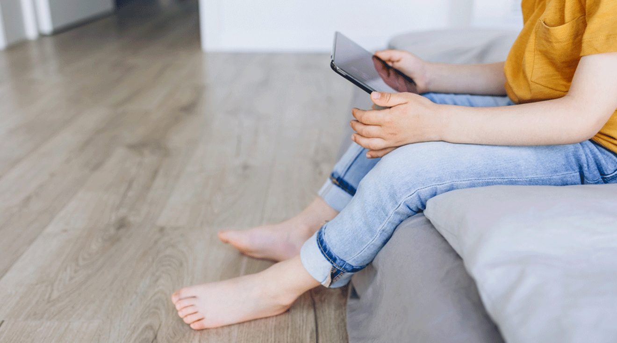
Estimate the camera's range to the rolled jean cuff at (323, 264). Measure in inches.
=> 36.1 in
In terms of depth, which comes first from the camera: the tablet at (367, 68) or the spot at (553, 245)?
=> The spot at (553, 245)
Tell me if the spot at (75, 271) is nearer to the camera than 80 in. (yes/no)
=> Yes
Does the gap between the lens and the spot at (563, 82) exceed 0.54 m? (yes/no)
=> Yes
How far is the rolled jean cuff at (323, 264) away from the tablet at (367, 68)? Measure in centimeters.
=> 27.5 cm
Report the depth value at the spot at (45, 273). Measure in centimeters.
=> 110.4 cm
